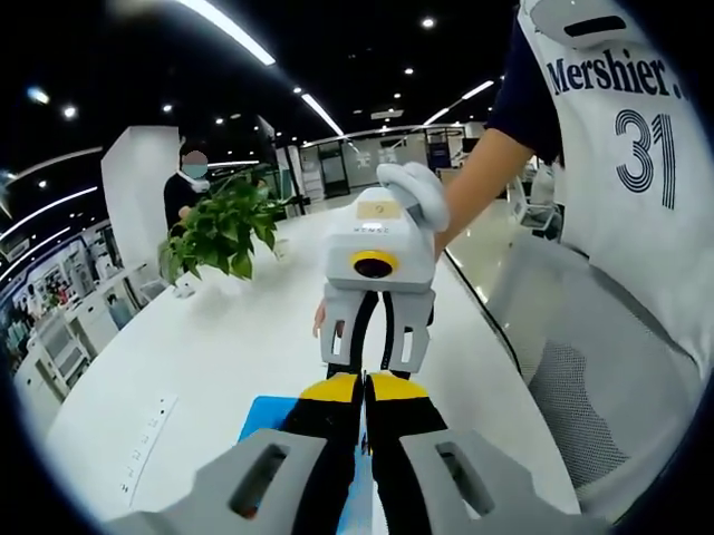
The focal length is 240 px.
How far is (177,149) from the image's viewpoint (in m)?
2.342

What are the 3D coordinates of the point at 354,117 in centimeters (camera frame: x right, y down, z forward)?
(-11.5, -349.5, 464.1)

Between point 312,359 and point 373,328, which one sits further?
point 373,328

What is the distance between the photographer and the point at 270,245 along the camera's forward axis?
26.42 inches

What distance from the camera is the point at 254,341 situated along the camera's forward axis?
0.433 meters

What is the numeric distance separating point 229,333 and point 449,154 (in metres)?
5.944

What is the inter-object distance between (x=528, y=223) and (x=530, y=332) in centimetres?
195.8

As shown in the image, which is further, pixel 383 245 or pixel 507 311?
pixel 507 311

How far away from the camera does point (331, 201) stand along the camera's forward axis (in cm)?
526.5

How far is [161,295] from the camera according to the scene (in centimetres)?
77.6

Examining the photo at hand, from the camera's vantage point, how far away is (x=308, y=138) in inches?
189.76

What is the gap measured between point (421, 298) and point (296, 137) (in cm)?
577.2

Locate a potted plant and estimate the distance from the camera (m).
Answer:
[224,229], 0.505 m

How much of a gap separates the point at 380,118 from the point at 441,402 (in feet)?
19.060

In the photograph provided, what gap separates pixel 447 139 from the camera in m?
4.683

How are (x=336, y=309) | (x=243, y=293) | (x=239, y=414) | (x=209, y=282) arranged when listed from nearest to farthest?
(x=336, y=309), (x=239, y=414), (x=243, y=293), (x=209, y=282)

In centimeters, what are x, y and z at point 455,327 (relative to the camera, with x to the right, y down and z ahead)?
(16.8, 10.2, 37.7)

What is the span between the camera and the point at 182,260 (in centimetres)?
50.3
